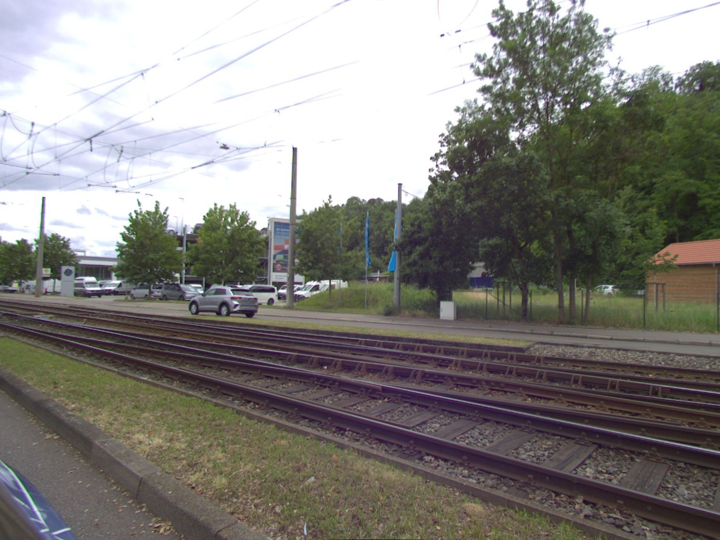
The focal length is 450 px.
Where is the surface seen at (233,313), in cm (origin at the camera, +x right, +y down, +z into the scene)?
(-624, 209, 2265)

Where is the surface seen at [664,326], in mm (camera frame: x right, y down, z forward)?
(12735, 2318, 18172)

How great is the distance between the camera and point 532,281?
70.0 feet

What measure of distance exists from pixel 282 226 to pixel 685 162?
166 ft

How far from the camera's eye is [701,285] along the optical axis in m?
29.1

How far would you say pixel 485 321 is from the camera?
2269 centimetres

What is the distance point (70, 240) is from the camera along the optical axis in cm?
6187

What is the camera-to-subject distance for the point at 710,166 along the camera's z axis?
49043 mm

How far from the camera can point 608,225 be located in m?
19.0

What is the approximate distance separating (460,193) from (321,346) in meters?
11.7

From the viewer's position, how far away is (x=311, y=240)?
99.1 ft

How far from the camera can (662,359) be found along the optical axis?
9.66m

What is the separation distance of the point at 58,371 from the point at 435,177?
1833 centimetres

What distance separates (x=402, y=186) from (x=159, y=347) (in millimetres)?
18563

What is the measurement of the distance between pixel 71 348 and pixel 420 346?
8.62m

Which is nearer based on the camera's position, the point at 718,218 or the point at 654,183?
the point at 718,218

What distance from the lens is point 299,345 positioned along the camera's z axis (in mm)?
12026

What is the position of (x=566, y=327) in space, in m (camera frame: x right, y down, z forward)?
(9.35, 2.55, 19.91)

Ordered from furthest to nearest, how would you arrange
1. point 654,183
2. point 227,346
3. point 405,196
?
point 654,183, point 405,196, point 227,346

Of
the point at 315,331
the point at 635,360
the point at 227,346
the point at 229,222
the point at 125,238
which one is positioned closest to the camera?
the point at 635,360

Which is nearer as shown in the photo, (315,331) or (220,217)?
(315,331)

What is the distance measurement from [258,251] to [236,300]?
16.3m

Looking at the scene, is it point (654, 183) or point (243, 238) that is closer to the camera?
point (243, 238)
